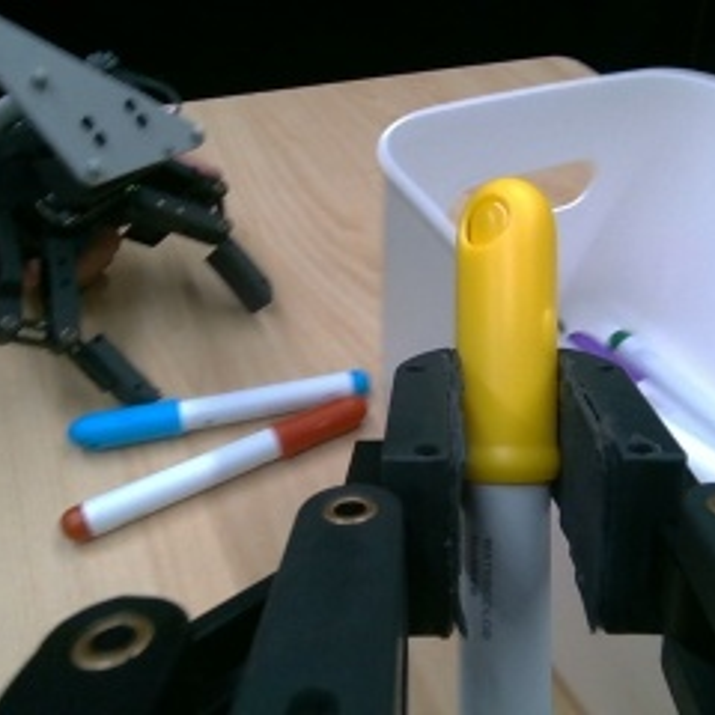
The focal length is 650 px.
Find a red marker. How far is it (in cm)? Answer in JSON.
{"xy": [311, 427], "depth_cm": 29.9}
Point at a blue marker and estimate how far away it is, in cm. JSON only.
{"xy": [144, 424], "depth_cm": 28.8}
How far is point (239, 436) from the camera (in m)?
0.306
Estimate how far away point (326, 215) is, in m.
0.440
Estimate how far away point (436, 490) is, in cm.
7.5
